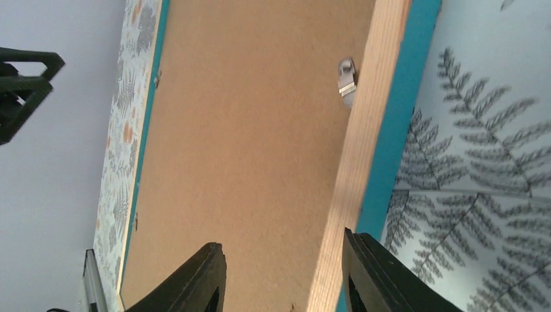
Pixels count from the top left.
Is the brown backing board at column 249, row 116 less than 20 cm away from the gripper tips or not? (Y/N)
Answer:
Y
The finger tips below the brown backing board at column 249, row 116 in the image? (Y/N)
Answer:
Y
